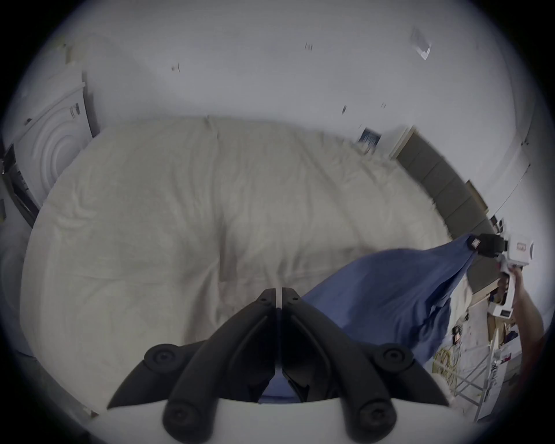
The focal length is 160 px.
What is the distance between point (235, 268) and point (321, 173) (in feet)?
1.418

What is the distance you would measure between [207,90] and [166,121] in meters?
0.271

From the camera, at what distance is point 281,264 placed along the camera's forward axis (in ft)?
1.043

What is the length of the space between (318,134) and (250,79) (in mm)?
474

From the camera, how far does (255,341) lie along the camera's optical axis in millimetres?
64

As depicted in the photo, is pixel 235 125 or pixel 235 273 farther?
pixel 235 125

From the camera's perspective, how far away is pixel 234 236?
1.065 ft

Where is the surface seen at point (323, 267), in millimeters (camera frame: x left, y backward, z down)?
(-98, -339, 97)

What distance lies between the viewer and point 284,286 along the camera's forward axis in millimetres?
294

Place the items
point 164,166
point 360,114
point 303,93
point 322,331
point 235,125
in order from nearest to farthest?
1. point 322,331
2. point 164,166
3. point 235,125
4. point 303,93
5. point 360,114

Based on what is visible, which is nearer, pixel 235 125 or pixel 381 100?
pixel 235 125

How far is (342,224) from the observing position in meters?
0.429

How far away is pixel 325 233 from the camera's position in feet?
1.291

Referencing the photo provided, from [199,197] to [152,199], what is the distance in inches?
4.81

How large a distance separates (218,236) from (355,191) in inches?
19.13

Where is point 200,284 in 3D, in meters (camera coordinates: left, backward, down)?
(0.135, -0.253, 0.109)

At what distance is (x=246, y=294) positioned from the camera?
267 mm

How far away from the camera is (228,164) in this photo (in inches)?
17.82

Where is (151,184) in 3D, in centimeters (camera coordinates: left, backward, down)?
(33.0, -34.1, -10.0)

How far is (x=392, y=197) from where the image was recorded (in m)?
0.619

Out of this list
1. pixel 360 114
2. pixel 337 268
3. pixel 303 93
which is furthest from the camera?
pixel 360 114

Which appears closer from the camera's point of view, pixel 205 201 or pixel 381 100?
pixel 205 201

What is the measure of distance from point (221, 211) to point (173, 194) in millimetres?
136
